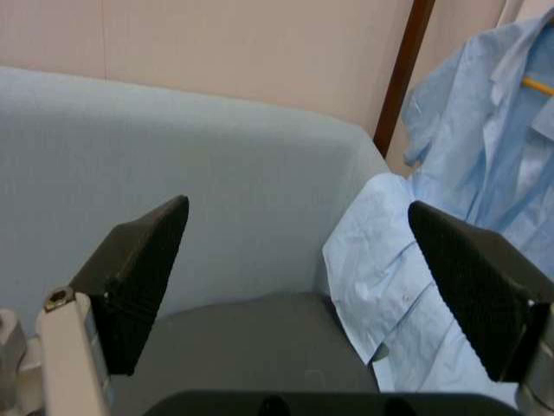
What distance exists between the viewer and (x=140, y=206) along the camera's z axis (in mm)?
561

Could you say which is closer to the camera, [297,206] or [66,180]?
[66,180]

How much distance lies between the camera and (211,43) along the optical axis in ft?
1.92

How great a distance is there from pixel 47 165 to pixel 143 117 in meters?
0.17

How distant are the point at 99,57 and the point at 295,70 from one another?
0.42 meters

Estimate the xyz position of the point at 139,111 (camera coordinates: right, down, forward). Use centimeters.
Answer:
(-24.3, -13.5, 50.5)

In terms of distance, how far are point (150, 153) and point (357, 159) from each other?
493 millimetres

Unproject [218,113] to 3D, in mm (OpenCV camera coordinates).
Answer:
(-114, -151, 578)

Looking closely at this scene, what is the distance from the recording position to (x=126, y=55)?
0.52 m

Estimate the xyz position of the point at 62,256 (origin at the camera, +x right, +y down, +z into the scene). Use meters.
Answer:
(-0.406, 0.067, 0.536)

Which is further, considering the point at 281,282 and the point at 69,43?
the point at 281,282

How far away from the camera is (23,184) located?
0.47 metres

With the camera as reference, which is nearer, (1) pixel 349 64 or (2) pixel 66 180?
(2) pixel 66 180

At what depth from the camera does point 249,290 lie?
745mm

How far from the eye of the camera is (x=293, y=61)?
67.6 centimetres

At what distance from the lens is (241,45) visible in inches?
24.23

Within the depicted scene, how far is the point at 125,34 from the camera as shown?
1.668 feet

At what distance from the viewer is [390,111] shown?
75.2 centimetres

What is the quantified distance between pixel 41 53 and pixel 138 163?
19.7 centimetres

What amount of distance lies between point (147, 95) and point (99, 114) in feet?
0.28

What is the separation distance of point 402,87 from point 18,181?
83.3 centimetres
